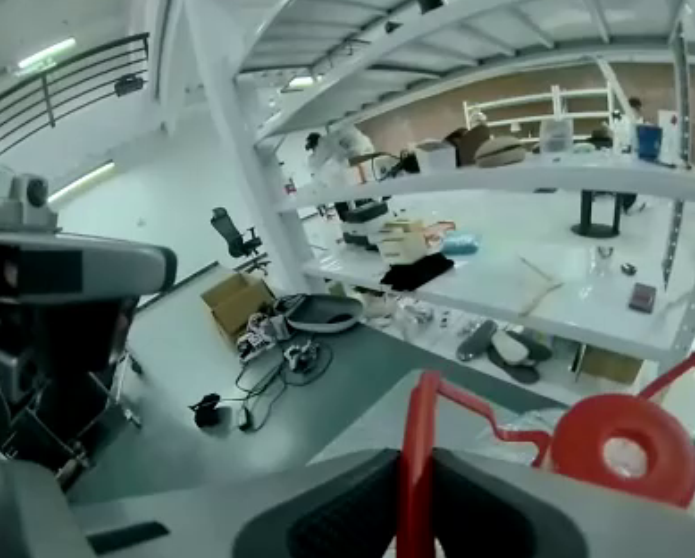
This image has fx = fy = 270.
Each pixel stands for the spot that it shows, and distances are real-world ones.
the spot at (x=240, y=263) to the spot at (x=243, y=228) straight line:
0.71 m
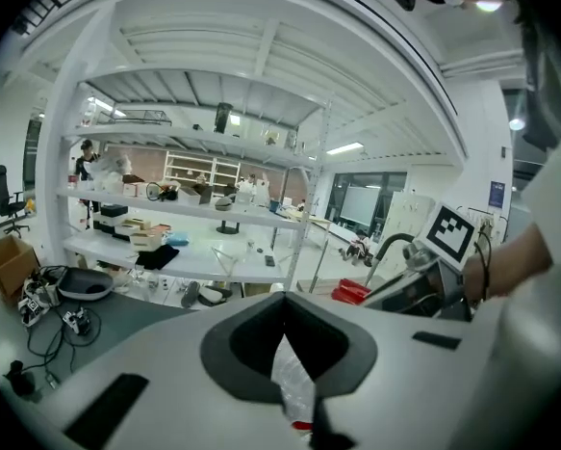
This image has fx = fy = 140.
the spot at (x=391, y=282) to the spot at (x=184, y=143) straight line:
1.41 m
